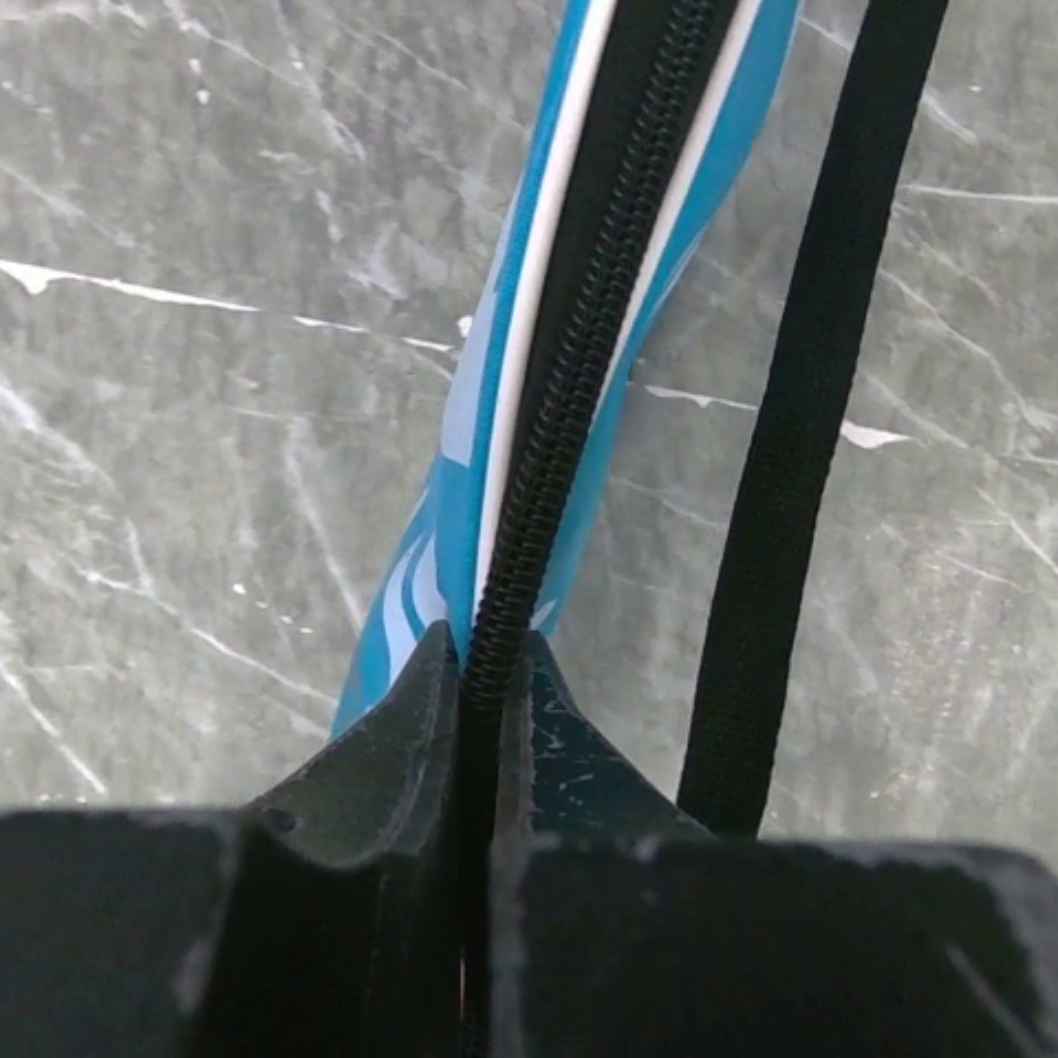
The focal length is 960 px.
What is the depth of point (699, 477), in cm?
32.7
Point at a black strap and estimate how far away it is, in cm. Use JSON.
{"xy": [799, 439], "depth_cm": 32.1}
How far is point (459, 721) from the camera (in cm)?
10.3
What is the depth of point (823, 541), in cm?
32.6
